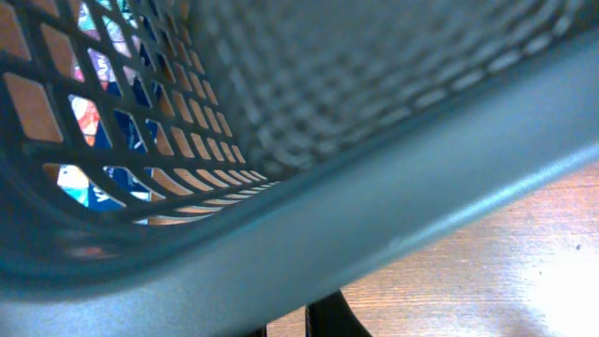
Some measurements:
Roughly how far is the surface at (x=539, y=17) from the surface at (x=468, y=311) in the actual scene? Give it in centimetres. 29.0
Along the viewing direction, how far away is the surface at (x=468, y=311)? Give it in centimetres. 29.2
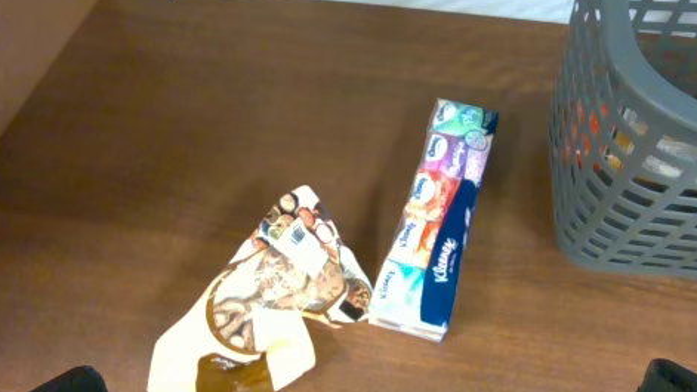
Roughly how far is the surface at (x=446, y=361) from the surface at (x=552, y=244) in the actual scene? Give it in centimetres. 17.6
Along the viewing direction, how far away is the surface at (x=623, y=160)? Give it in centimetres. 31.6
